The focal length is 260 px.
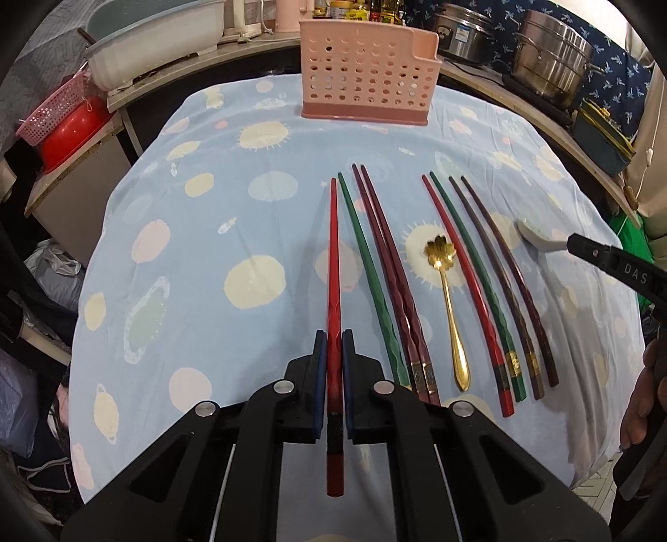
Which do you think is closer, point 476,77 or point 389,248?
point 389,248

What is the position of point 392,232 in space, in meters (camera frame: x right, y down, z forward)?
(0.049, -0.031, 0.209)

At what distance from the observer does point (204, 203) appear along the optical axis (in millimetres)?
217

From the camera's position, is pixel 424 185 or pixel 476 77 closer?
pixel 424 185

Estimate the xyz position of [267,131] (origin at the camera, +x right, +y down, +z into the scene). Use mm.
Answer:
(-83, -173, 279)

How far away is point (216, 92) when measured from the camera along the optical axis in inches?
13.88

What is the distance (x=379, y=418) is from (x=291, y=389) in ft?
0.093

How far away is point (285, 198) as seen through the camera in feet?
0.735

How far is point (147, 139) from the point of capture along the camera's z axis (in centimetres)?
48.0

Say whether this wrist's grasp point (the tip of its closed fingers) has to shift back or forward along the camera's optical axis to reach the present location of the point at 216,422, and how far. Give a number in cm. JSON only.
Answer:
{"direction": "back", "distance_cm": 7.4}

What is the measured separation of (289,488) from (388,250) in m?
0.180

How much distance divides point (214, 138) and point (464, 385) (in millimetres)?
372

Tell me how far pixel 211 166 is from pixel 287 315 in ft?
0.645

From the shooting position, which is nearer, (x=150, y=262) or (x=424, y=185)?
(x=150, y=262)

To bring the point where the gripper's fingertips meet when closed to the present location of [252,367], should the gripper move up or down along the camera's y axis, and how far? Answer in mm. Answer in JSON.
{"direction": "down", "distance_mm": 25}

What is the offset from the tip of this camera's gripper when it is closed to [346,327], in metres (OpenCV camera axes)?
(0.008, 0.002, 0.034)

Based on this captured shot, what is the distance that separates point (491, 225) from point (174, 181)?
34.1 cm

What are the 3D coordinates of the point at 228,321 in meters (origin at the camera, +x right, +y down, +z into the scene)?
(-0.071, 0.034, 0.160)

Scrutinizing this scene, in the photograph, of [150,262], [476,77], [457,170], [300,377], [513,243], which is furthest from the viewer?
[476,77]

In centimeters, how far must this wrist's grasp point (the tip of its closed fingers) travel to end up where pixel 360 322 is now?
4.0

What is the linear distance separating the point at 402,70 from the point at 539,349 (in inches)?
13.58

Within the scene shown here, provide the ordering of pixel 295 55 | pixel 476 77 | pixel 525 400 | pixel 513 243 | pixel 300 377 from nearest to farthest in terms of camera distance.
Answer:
pixel 300 377
pixel 525 400
pixel 513 243
pixel 476 77
pixel 295 55

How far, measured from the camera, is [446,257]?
19.6 centimetres

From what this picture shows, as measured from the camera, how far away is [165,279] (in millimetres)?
173

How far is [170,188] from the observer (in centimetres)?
22.7

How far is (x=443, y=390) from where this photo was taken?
0.142 m

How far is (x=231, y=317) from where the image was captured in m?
0.162
